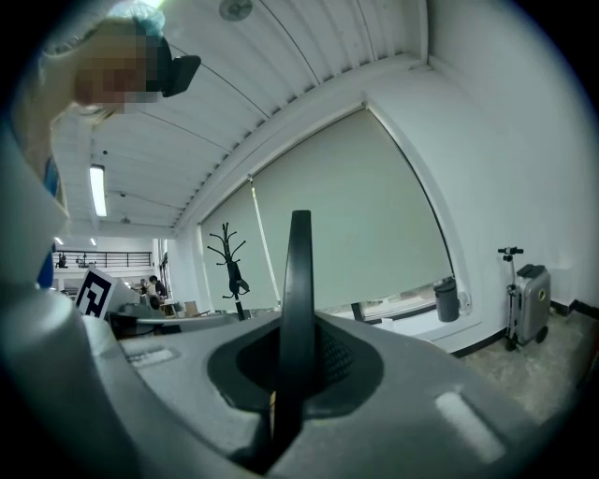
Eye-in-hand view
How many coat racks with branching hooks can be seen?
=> Just one
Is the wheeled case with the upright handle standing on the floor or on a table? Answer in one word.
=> Floor
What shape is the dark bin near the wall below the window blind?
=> It is roughly cylindrical.
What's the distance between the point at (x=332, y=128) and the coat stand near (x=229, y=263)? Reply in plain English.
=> 1.94m or so.
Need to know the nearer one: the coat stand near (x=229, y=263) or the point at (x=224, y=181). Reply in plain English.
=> The nearer one is the coat stand near (x=229, y=263).
